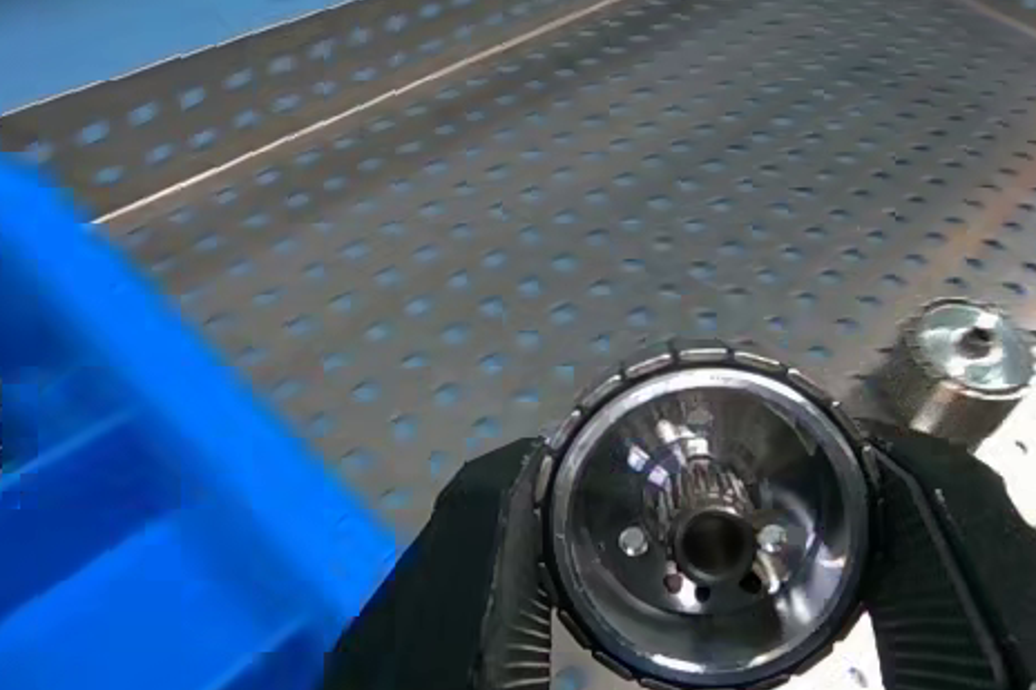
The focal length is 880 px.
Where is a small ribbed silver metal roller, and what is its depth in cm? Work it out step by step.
Position in the image: (958, 369)
Opposite edges: (902, 327), (1008, 412)
Apparent size = √((1008 - 902)² + (412 - 327)²) = 136 px
Physical size ≈ 4.0 cm
Depth = focal length × physical size / apparent size = 880 × 4.0 / 136 = 25.9 cm
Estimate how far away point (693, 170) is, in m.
0.335
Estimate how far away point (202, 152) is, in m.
0.313
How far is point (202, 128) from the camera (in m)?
0.310
